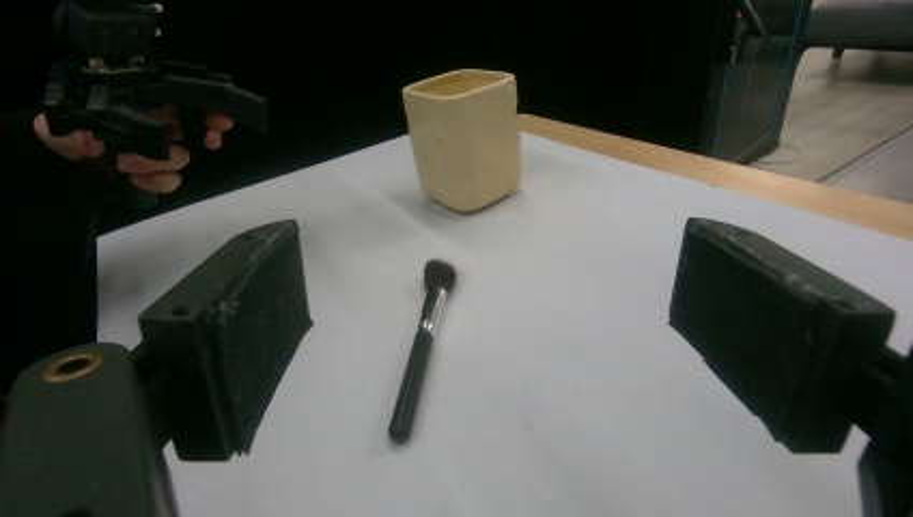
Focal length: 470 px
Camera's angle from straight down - 59°
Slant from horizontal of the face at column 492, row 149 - 88°
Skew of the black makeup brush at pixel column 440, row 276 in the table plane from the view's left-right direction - 85°
